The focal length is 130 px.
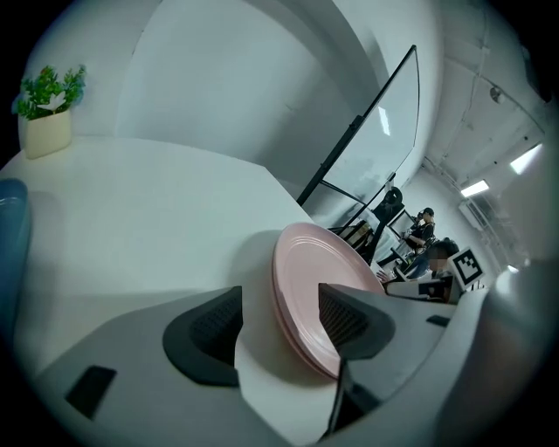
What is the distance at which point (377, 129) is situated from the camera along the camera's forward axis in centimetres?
49.3

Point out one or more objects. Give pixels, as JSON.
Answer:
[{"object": "small potted plant", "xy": [49, 114]}]

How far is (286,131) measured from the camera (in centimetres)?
62.0

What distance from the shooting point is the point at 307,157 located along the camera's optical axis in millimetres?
832

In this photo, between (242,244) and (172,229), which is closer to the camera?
(172,229)

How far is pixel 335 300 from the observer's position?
0.07 meters

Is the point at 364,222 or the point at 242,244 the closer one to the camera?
the point at 242,244

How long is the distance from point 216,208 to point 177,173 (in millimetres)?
121

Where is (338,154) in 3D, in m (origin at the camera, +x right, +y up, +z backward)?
(0.235, 0.287, -0.489)

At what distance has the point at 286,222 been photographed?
295 mm

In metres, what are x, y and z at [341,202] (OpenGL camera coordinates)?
(0.814, 0.275, -1.721)

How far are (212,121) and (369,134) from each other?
0.71 meters

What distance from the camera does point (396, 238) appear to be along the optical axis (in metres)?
1.78

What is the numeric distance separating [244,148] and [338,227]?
244.8 centimetres

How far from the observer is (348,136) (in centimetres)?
44.6

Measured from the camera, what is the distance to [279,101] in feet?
1.58

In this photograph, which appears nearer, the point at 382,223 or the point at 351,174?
the point at 351,174

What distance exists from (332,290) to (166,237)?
175 millimetres
